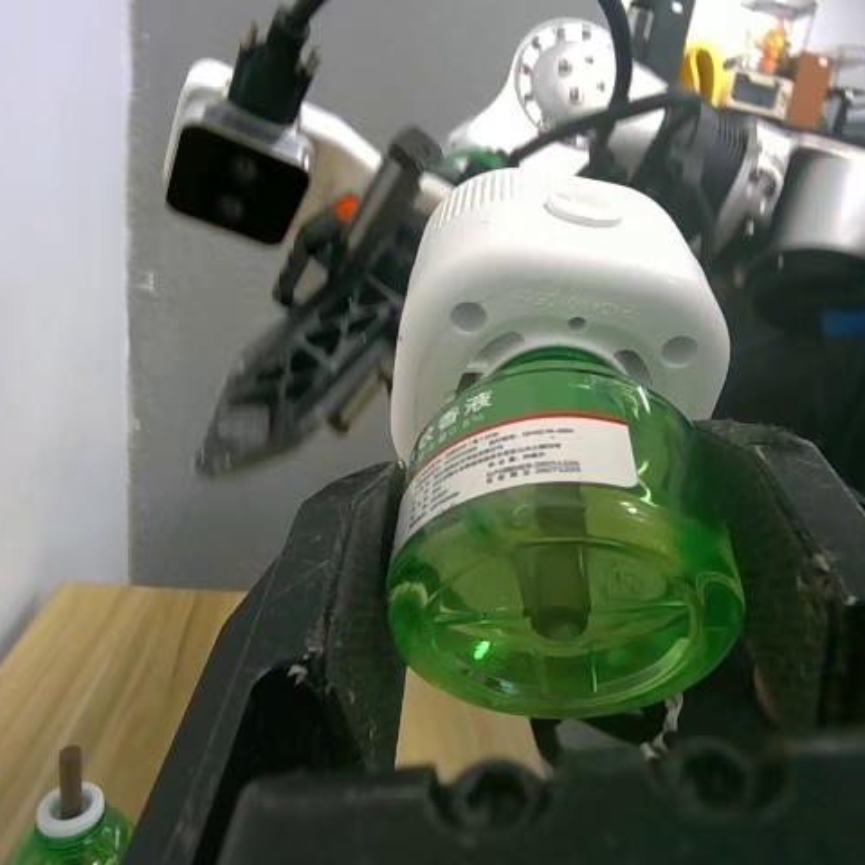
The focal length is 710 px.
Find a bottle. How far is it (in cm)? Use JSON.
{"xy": [555, 550], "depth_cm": 8.1}
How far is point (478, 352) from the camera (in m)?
0.116
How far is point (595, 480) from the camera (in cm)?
8.1
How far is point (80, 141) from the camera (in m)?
0.497
